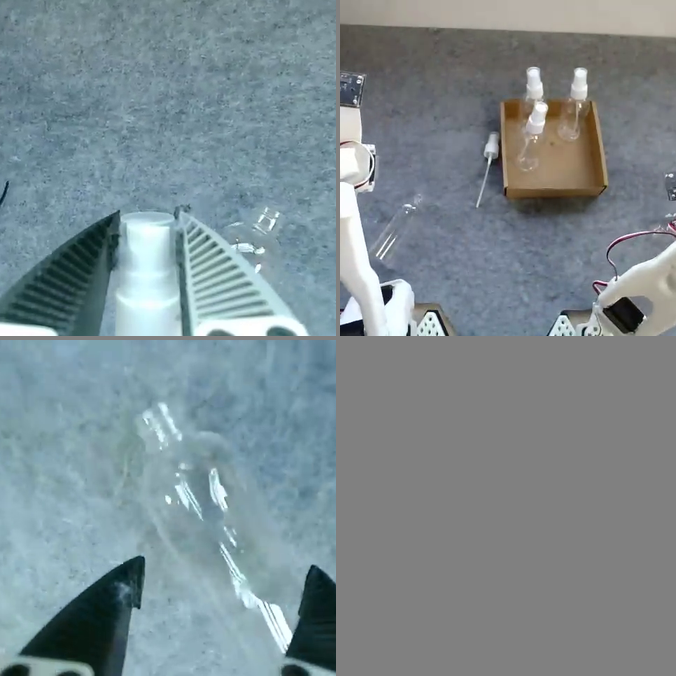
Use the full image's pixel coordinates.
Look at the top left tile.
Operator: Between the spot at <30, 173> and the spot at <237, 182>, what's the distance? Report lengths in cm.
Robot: Roughly 14.9 centimeters
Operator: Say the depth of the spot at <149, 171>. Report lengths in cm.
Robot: Roughly 24.9 centimeters
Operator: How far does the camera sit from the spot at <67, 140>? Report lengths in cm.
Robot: Roughly 25.7 centimeters
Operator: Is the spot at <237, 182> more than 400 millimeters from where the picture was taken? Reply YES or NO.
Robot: NO
